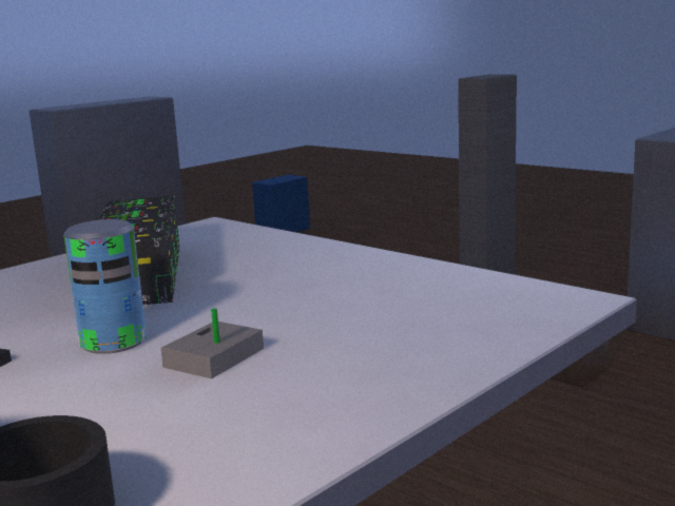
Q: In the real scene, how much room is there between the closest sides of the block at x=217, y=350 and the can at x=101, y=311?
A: 59 mm
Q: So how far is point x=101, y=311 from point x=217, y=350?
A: 130 mm
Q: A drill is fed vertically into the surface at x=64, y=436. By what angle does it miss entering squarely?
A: 90 degrees
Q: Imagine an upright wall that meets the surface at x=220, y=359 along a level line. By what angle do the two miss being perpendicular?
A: 89 degrees
